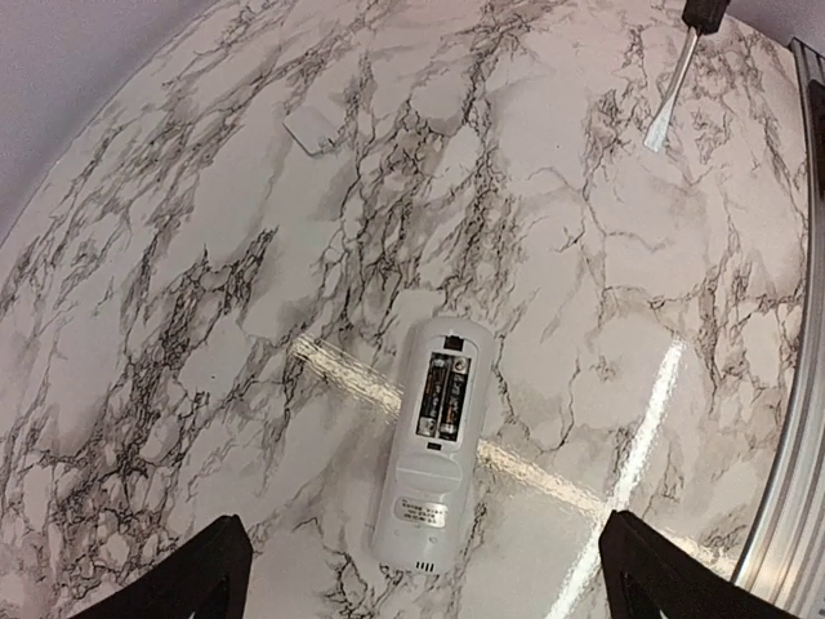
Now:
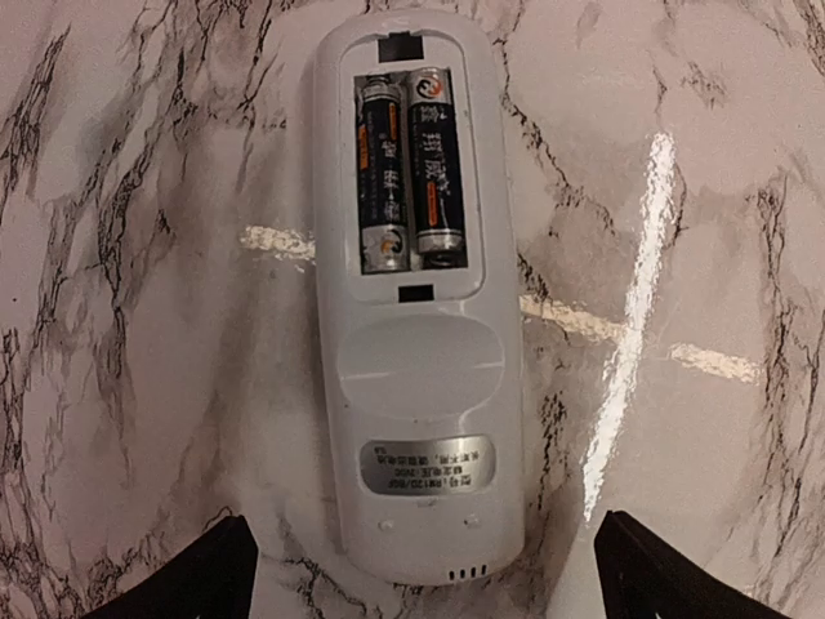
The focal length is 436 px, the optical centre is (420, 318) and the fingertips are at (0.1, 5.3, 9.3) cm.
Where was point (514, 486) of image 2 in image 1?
[454, 535]
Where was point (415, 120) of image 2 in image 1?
[451, 379]
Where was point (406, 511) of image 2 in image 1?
[407, 528]
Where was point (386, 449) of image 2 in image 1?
[407, 501]
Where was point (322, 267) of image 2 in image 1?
[400, 425]
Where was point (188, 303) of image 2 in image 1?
[329, 420]
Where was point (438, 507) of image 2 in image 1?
[421, 529]
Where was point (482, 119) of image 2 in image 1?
[478, 383]
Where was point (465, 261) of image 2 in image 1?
[456, 438]
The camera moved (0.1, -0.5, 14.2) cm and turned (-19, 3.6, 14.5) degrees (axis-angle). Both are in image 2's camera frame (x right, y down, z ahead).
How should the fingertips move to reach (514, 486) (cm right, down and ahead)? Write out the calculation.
Same point in image 1: (454, 535)
Lens distortion: too large to triangulate
Estimated depth ≈ 9.0 cm
Right of the camera ≈ 2.1 cm
Down from the camera ≈ 3.7 cm
Offset = (right, down, depth) − fingertips = (2.1, 3.7, 9.0) − (0.1, 5.3, 9.3) = (2.0, -1.6, -0.3) cm
Would closing now pinch that exact spot? maybe
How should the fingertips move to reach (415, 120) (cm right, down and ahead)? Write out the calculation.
Same point in image 1: (451, 379)
Lens distortion: too large to triangulate
Estimated depth ≈ 8.5 cm
Right of the camera ≈ -0.1 cm
Down from the camera ≈ -4.2 cm
Offset = (right, down, depth) − fingertips = (-0.1, -4.2, 8.5) − (0.1, 5.3, 9.3) = (-0.2, -9.5, -0.8) cm
Would closing now pinch that exact spot? no
